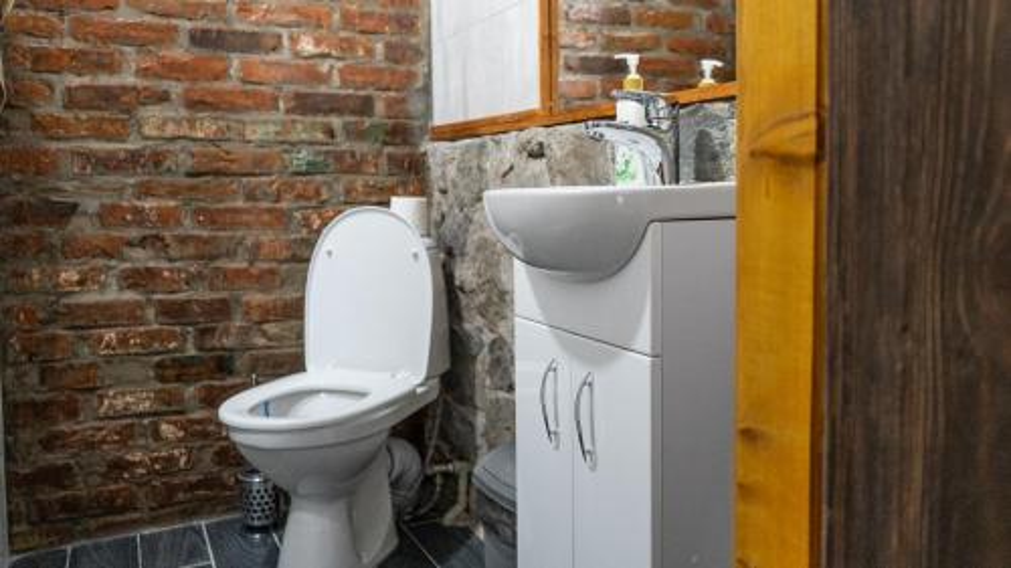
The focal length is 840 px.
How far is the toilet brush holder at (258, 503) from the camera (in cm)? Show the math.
Opposite edges: (253, 468), (259, 531)
True size ~ 18.1 cm
Size in pixels = sqrt((259 - 253)**2 + (531 - 468)**2) = 63 px
Distance = focal length * true size / size in pixels = 840 * 18.1 / 63 = 241.3 cm
